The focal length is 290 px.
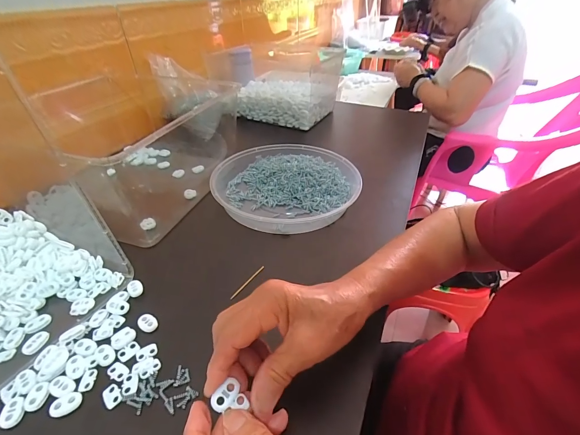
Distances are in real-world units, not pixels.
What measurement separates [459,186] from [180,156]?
1049mm

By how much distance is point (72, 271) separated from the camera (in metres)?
0.339

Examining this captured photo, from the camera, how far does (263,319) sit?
203 mm

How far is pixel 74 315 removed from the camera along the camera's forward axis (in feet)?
1.005

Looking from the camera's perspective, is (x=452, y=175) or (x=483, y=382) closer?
(x=483, y=382)

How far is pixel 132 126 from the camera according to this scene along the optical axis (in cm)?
70.5

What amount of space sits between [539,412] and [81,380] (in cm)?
35.7

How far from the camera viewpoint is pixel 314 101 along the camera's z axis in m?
0.694

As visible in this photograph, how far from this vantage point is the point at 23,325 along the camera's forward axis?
0.986 feet

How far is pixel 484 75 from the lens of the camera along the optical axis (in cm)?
92.5

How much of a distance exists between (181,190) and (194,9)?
0.584m

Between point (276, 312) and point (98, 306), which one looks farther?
point (98, 306)

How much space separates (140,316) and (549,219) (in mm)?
383

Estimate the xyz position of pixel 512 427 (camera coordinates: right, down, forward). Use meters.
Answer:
(0.153, 0.144, 0.202)

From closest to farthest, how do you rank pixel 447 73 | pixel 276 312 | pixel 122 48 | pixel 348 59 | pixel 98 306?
pixel 276 312 < pixel 98 306 < pixel 122 48 < pixel 447 73 < pixel 348 59

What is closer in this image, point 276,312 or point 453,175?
point 276,312

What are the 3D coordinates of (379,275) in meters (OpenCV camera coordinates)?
(0.078, 0.051, 0.257)

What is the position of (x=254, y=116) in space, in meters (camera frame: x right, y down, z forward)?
(-0.091, -0.259, 0.758)

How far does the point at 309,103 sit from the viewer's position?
0.678 meters

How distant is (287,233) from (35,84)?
0.484 m

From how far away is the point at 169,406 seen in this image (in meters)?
0.246

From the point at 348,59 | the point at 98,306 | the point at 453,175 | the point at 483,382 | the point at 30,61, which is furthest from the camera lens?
the point at 348,59

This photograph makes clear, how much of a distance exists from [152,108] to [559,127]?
143.3 centimetres
